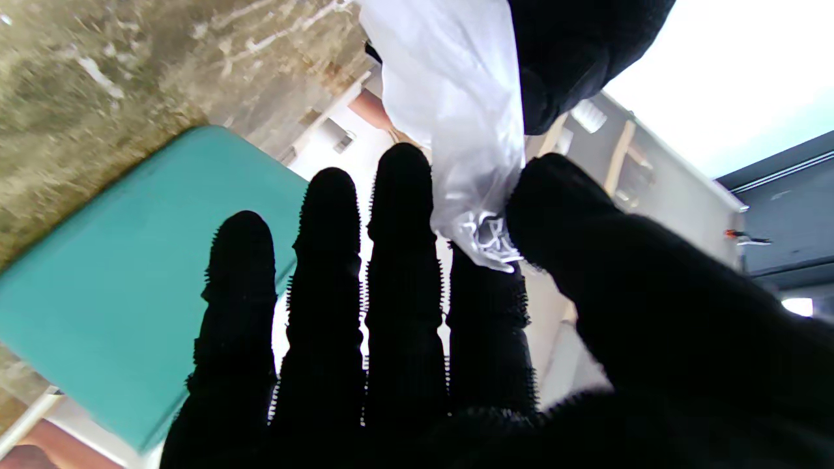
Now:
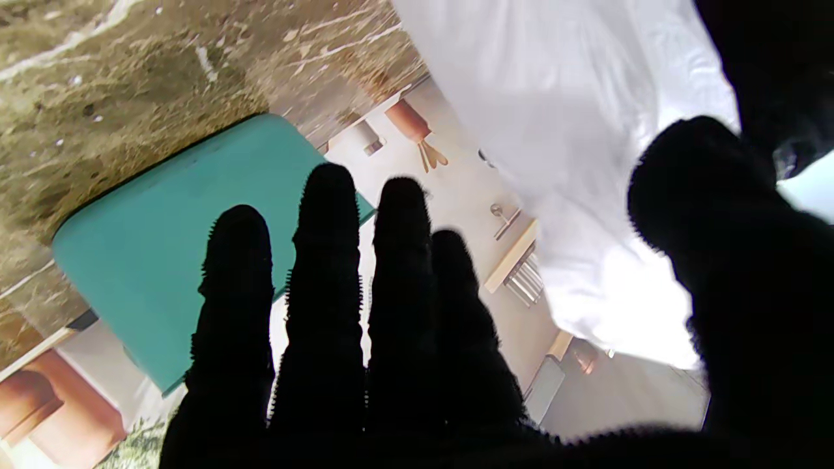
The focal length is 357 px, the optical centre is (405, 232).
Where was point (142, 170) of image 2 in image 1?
[69, 213]
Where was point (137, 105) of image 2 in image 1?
[27, 140]
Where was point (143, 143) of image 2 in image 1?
[57, 183]
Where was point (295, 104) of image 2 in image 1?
[237, 110]
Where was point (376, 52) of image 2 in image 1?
[316, 39]
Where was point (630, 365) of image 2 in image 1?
hidden
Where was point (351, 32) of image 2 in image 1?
[277, 19]
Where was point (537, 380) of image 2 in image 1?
[557, 350]
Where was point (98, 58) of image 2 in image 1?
out of view
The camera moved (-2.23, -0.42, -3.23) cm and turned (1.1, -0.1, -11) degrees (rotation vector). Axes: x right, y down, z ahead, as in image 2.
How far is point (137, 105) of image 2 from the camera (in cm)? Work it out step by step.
Same point in image 1: (27, 140)
Lens distortion: too large to triangulate
Depth ≈ 22.2 cm
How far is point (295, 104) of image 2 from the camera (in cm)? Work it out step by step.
Same point in image 1: (237, 110)
Lens distortion: small
Without the rotation = (237, 110) rotated by (-1.1, 0.1, 11) degrees = (264, 88)
Parallax in x = 264 − 295 = -31 px
Pixels from centre = 264 − 405 = -141 px
Depth = (focal length × move right − pixels from centre × move ahead) ÷ parallax = (357 × (-2.23) − (-141) × (-3.23)) ÷ (-31) = (-796.11 − 455.43) ÷ (-31) = -1251.54 ÷ (-31) = 40.4 cm
